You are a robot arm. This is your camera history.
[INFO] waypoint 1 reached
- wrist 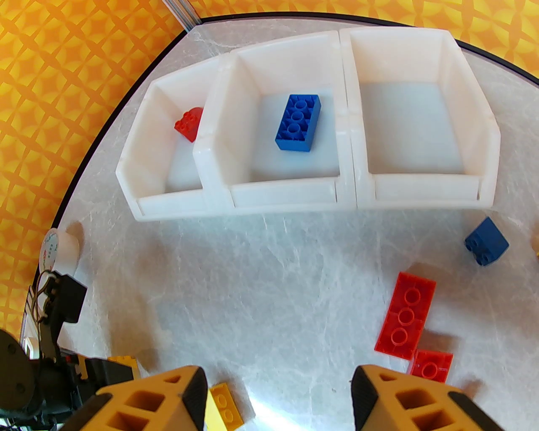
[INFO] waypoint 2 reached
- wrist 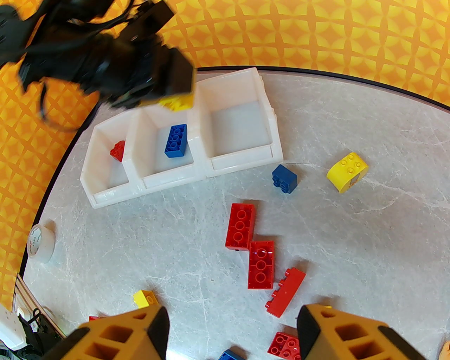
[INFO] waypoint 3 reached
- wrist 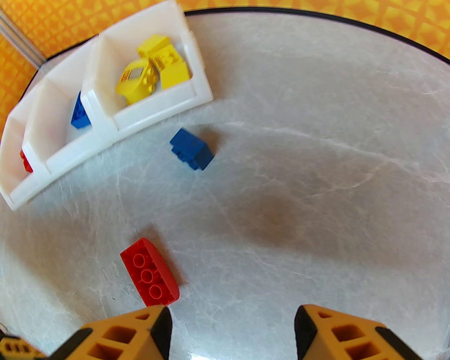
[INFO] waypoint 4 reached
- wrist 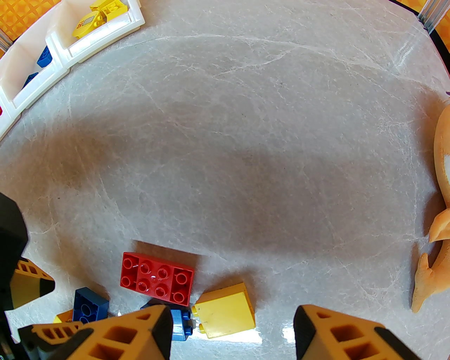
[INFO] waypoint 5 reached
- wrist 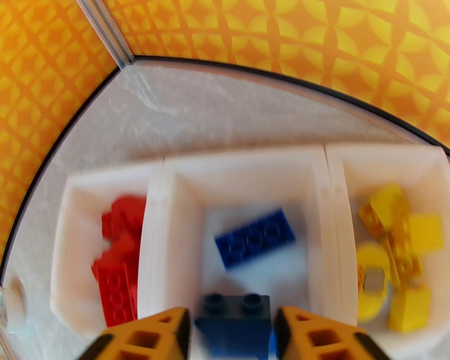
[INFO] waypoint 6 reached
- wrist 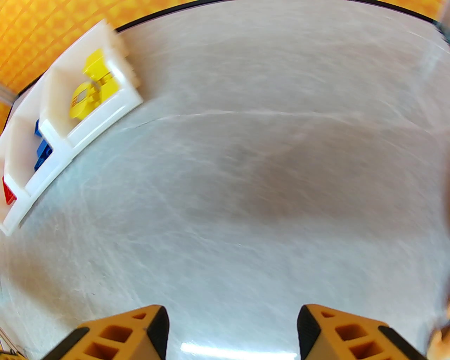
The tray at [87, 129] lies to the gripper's left.
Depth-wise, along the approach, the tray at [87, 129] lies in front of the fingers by 18.5 centimeters.
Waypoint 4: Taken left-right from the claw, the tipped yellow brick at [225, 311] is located 0.3 centimeters to the left.
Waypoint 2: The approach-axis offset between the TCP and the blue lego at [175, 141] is 36.7 centimeters.
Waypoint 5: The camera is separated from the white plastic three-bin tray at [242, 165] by 17.0 centimeters.
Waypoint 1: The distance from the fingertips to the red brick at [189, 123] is 32.4 centimeters.
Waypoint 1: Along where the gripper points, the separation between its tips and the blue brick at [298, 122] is 23.3 centimeters.
